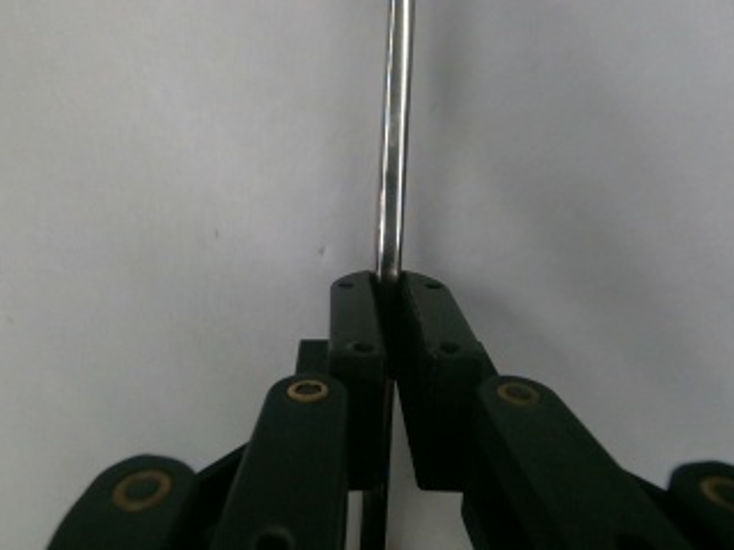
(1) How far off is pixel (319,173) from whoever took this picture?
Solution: Approximately 11.3cm.
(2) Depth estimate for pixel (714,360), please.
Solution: Approximately 12.1cm.
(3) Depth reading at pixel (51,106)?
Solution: Approximately 10.9cm.
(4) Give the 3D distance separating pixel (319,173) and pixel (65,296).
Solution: Approximately 6.7cm.
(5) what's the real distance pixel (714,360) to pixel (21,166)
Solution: Approximately 16.8cm.
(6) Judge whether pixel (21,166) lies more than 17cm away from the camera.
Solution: No.
